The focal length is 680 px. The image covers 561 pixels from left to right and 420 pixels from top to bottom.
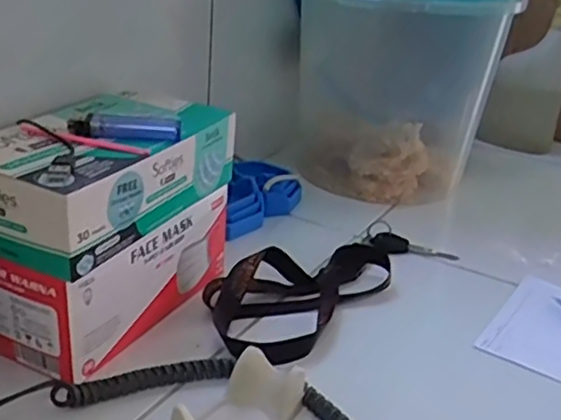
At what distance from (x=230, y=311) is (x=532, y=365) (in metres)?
0.236

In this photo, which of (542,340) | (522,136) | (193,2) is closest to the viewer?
(542,340)

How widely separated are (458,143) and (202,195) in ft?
1.685

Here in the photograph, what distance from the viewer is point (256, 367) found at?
453 millimetres

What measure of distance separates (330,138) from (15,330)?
484mm

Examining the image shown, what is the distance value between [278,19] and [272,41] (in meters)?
0.026

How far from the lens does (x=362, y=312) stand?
0.591m

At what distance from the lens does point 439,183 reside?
0.829 m

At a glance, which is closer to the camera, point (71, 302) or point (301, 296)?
point (71, 302)

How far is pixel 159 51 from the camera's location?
74.1cm

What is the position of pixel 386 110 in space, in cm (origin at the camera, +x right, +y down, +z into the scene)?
(14.3, -13.5, 94.0)

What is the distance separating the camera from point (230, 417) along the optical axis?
17.32 inches

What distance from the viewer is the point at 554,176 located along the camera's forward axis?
37.54 inches

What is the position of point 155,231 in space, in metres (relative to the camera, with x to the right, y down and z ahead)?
(-0.093, 0.016, 0.500)

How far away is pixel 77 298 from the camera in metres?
0.431

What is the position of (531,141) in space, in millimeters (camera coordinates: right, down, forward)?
(371, -101, 1033)

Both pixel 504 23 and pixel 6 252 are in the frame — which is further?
pixel 504 23

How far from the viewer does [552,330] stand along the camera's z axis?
57.6cm

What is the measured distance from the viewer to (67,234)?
0.400 metres

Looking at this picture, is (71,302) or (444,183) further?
(444,183)

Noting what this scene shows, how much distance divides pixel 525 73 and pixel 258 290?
2.301 ft

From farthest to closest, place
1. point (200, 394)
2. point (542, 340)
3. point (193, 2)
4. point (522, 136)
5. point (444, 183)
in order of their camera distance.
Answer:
point (522, 136) > point (444, 183) > point (193, 2) > point (542, 340) > point (200, 394)

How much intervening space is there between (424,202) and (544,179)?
25.2 centimetres
